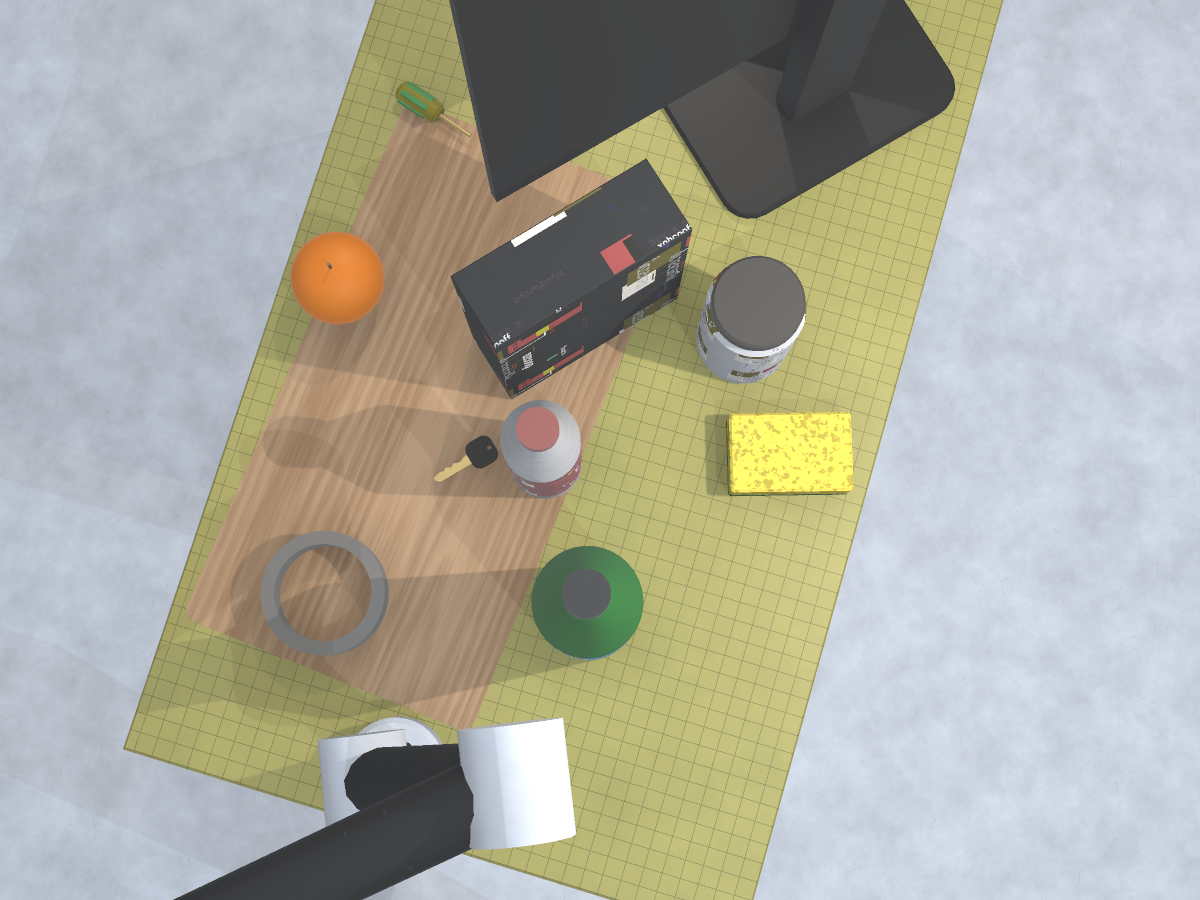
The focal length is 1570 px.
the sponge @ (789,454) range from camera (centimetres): 124
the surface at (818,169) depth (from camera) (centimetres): 129
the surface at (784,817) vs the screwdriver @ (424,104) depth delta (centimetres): 81
